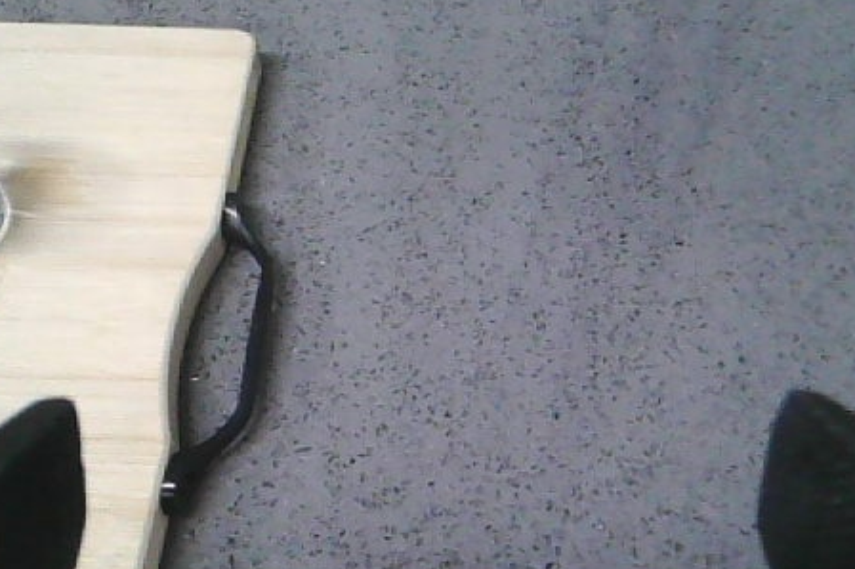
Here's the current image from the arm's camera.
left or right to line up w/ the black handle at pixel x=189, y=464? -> Easy: left.
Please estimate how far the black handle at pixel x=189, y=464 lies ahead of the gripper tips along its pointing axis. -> About 0.134 metres, forward only.
